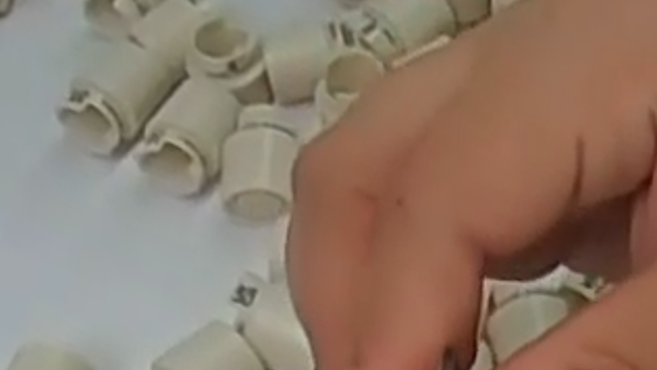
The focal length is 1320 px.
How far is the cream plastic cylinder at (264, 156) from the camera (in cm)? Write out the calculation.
Edges: (269, 104), (248, 220)
True size ≈ 3.1 cm
Size in pixels = sqrt((269 - 248)^2 + (220 - 104)^2) = 118 px
Distance from the camera = focal length * true size / size in pixels = 1320 * 3.1 / 118 = 34.7 cm
